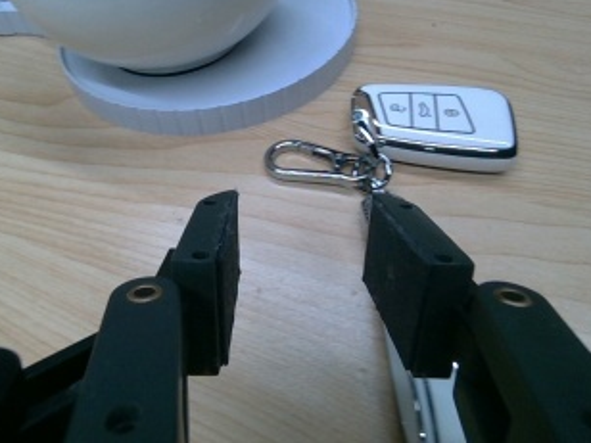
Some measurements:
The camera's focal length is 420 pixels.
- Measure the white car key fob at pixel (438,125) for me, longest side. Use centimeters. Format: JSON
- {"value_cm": 6.3}
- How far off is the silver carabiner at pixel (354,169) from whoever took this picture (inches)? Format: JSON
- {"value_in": 6.8}
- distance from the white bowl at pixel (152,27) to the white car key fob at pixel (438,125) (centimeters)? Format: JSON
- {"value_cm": 12.0}
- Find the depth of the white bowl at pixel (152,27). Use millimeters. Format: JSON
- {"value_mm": 161}
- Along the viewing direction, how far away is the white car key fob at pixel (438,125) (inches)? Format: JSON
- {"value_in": 6.7}
